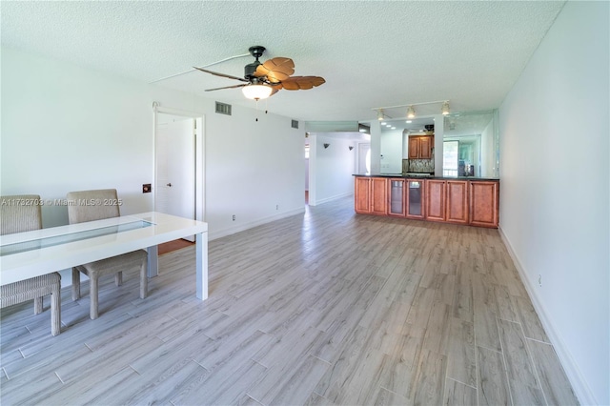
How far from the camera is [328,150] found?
9.15 m

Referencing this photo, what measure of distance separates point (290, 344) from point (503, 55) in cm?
350

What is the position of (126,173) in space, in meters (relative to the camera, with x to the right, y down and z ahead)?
(-2.36, -0.38, 3.62)

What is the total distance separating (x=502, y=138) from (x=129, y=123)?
19.6ft

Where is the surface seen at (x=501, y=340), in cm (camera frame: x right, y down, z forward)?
(146, 102, 203)

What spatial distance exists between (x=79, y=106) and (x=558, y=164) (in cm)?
468

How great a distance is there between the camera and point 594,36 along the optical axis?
5.08 ft

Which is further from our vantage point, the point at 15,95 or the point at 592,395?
the point at 15,95

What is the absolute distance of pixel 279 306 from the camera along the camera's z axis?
2549 mm

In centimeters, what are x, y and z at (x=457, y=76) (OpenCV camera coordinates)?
(197, -163, 354)

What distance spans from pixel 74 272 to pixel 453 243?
501 cm

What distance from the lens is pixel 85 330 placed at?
2178 mm

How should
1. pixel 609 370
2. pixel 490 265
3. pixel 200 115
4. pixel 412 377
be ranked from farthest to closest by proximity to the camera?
1. pixel 200 115
2. pixel 490 265
3. pixel 412 377
4. pixel 609 370

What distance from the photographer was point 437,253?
401 cm

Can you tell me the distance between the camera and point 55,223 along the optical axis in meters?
3.05

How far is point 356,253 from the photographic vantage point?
4.06 metres

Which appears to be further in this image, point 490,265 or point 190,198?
point 190,198

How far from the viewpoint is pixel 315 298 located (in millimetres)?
2689

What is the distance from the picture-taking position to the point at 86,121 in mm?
3193

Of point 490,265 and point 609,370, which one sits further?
point 490,265

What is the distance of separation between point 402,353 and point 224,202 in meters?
3.96

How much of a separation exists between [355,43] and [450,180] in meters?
4.35

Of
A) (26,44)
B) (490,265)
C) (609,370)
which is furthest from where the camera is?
(490,265)
